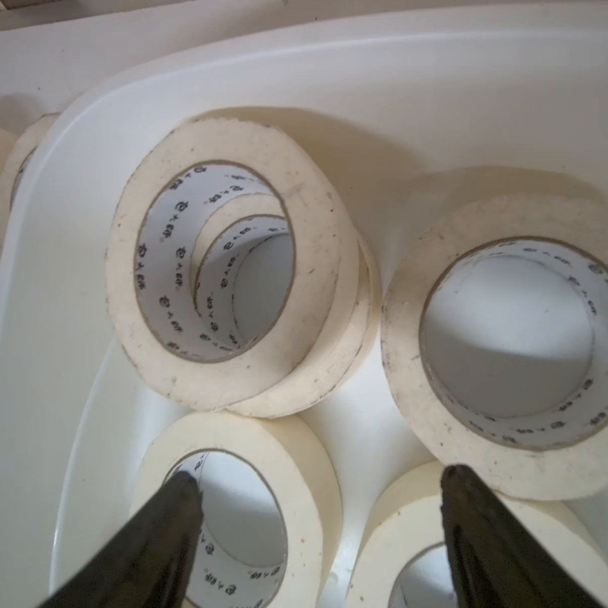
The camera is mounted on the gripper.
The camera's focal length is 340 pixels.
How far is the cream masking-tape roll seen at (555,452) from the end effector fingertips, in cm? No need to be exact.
10
